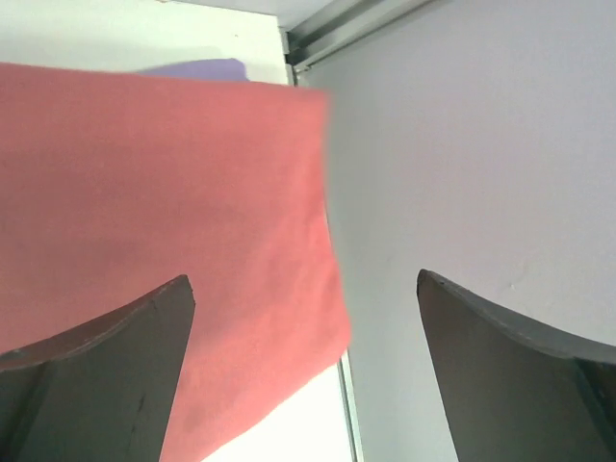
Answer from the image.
Q1. depth from camera for the point at x=408, y=70
Answer in cm. Round it. Don't use digits.
A1. twenty-seven centimetres

Q2. What's the 3D distance the point at x=408, y=70 to the point at x=174, y=136? Answer in cm. Round it. Don't use digits.
A2. seventeen centimetres

Q3. Which lies at the greater depth: the point at x=74, y=362 or the point at x=174, y=136?
A3. the point at x=174, y=136

Q4. the depth at the point at x=204, y=259? Answer in cm. Round it. Don't use digits.
A4. twenty-eight centimetres

Q5. Range to the point at x=484, y=266? Answer in cm. Round it. Don't use digits.
A5. twenty-six centimetres

